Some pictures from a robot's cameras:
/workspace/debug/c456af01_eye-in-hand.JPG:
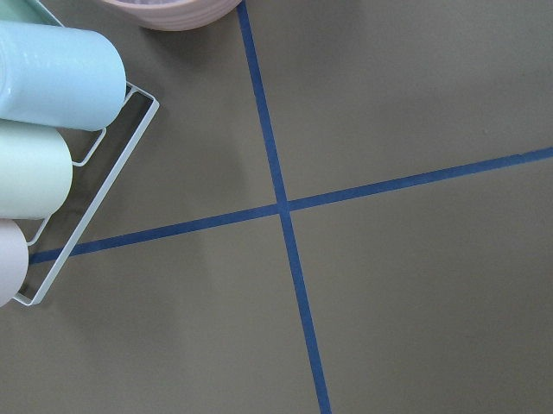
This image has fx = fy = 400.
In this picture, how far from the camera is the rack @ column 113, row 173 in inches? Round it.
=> 15in from the camera.
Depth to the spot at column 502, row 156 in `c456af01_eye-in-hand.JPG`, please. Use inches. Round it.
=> The spot at column 502, row 156 in `c456af01_eye-in-hand.JPG` sits about 15in away.
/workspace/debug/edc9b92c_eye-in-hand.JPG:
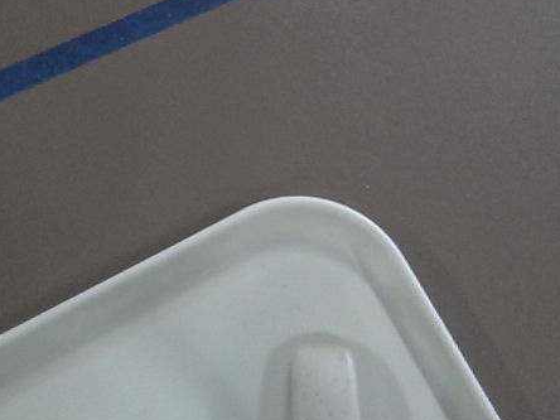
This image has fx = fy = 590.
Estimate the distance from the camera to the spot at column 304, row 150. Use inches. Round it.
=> About 7in.
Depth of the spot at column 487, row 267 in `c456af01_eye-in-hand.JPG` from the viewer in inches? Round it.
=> Estimated at 15in.
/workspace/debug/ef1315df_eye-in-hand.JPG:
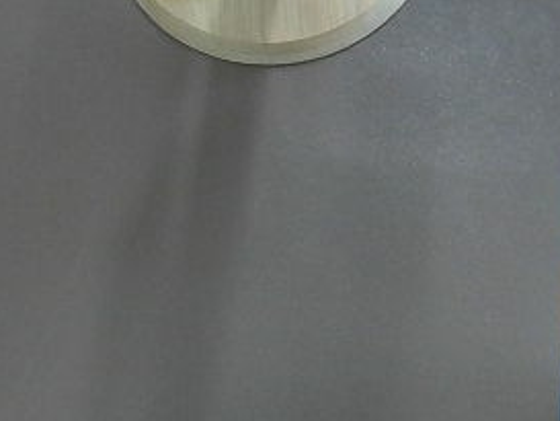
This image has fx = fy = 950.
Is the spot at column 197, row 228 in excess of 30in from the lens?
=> no
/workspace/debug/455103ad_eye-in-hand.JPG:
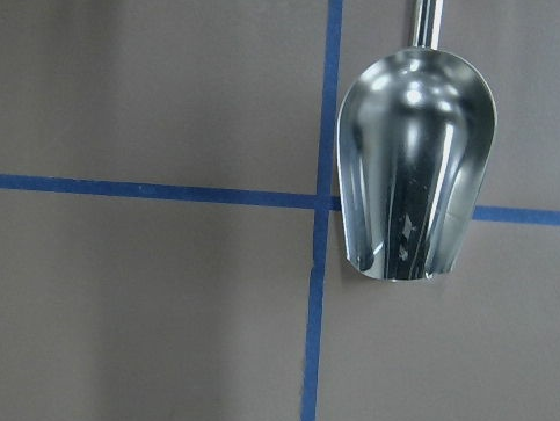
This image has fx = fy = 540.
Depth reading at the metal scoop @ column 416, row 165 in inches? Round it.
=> That's 13in.
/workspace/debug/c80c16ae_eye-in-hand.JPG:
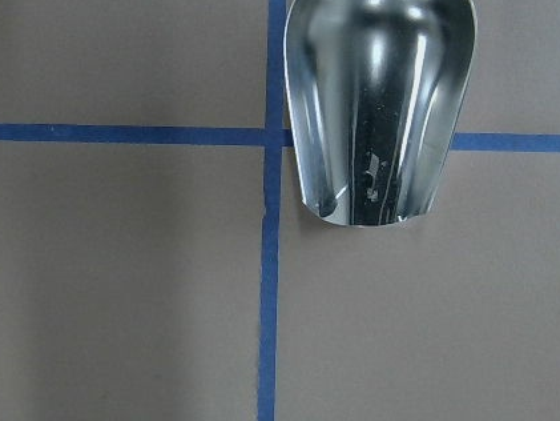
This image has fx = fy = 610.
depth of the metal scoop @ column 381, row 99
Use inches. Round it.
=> 13in from the camera.
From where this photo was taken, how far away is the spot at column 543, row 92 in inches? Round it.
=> It's about 14in away.
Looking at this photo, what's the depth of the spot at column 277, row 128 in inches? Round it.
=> I'd say 14in.
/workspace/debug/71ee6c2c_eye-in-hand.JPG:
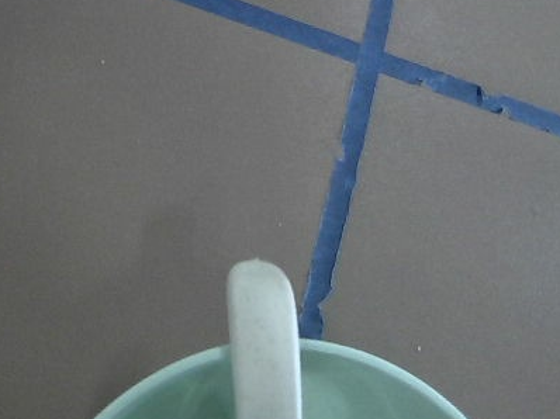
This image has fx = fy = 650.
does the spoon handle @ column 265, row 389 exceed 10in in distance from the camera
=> no
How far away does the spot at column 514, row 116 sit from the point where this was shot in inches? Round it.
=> That's 11in.
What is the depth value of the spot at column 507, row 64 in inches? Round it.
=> I'd say 11in.
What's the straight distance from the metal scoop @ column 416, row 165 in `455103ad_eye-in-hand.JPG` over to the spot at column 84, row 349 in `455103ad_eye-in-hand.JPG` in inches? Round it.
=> Looks like 10in.
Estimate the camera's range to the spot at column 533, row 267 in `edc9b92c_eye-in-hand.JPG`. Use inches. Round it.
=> Looks like 7in.
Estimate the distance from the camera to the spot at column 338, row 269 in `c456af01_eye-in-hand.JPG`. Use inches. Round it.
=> About 15in.
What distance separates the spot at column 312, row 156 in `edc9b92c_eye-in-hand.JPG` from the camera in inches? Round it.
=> Close to 7in.
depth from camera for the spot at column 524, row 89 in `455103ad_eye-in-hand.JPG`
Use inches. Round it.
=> 15in from the camera.
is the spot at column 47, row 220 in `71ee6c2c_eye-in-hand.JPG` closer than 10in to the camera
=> yes
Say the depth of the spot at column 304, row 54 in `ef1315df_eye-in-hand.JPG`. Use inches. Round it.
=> It's about 17in away.
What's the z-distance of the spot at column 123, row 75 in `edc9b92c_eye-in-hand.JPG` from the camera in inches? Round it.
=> Looks like 8in.
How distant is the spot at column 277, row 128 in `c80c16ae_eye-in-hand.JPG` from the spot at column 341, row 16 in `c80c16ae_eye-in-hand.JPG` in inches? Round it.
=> Close to 3in.
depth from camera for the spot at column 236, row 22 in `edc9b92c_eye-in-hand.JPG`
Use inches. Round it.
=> Roughly 8in.
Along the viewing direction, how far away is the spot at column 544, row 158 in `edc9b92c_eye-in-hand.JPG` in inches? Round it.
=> About 8in from the camera.
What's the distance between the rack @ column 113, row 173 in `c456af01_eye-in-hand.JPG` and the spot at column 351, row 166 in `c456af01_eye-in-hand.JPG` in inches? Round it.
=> Roughly 9in in a straight line.
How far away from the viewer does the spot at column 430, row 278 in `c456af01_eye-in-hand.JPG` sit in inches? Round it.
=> The depth is 15in.
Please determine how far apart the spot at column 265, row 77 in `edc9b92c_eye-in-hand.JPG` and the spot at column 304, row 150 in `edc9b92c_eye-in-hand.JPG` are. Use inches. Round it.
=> Close to 1in.
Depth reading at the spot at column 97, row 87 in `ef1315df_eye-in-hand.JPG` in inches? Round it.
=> It's 18in away.
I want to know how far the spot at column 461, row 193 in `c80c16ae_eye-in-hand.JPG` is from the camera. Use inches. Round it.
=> Roughly 14in.
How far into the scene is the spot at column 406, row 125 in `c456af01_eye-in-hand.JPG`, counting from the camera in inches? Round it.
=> The camera is 15in from the spot at column 406, row 125 in `c456af01_eye-in-hand.JPG`.
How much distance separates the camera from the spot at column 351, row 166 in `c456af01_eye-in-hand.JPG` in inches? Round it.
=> Around 15in.
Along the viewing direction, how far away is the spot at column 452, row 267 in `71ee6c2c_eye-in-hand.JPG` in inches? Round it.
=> The depth is 10in.
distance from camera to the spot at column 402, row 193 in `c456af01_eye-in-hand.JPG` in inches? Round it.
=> Roughly 15in.
